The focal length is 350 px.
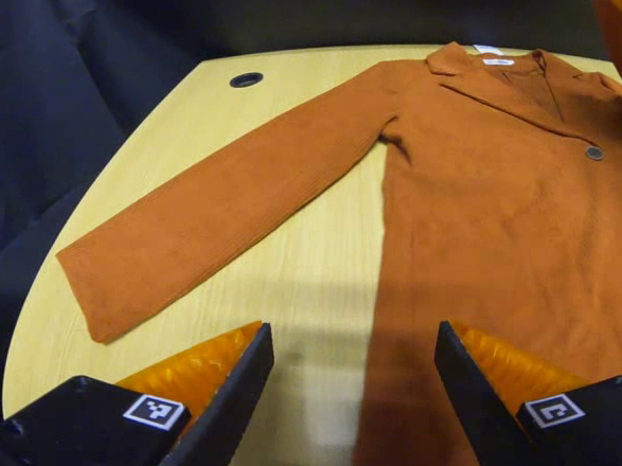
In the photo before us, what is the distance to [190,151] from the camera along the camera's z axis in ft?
1.14

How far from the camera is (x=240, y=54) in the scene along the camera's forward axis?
540 mm

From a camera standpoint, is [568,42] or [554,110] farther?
[568,42]

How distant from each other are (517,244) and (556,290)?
0.05 meters

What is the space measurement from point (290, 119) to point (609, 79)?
1.649 feet

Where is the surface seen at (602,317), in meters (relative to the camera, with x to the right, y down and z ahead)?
(0.186, 0.072, 0.155)

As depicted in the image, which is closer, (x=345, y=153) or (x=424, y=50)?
(x=345, y=153)

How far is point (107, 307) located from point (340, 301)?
0.18 meters

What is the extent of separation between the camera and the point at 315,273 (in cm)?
23.0

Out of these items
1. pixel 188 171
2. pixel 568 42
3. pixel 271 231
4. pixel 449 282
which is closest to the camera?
pixel 449 282

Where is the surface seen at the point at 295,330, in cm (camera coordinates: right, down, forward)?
(-1.1, 6.9, 20.3)

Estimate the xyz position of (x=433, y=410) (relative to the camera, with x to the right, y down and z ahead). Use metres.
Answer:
(0.061, 0.111, 0.151)

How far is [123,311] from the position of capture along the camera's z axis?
0.22 metres

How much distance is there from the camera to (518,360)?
98 mm

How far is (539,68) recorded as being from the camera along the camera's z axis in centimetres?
37.6

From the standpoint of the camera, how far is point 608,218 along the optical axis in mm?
199

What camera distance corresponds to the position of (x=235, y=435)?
0.309 feet

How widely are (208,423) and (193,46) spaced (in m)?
0.66

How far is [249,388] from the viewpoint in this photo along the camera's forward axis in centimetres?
11.5

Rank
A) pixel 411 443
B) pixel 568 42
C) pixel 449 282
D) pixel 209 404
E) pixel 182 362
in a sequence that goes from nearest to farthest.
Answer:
pixel 209 404 < pixel 182 362 < pixel 411 443 < pixel 449 282 < pixel 568 42

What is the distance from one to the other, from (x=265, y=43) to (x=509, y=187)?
1.642ft

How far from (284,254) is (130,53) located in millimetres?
579

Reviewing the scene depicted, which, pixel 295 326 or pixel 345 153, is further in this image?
pixel 345 153
